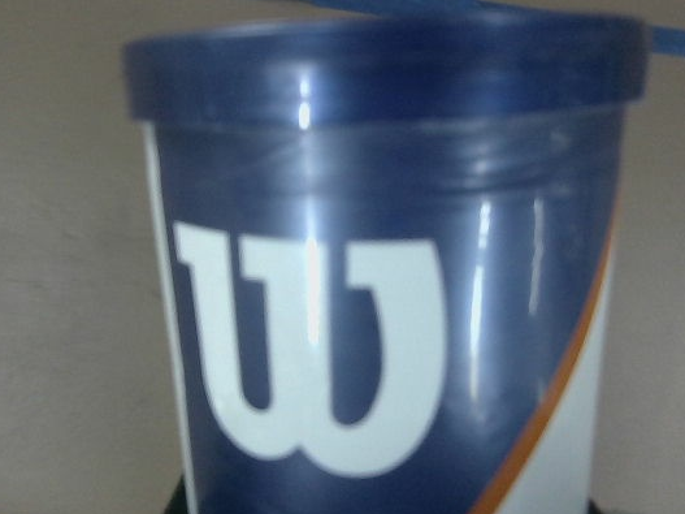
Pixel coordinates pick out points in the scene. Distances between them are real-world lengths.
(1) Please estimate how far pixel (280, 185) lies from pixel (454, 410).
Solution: 5.4 cm
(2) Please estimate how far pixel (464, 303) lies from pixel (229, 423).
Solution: 5.2 cm
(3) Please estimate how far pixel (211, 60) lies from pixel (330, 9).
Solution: 12.2 cm
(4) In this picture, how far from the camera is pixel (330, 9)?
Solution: 22.3 cm
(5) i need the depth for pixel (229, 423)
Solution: 12.0 cm
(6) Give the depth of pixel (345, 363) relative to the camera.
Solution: 11.1 cm
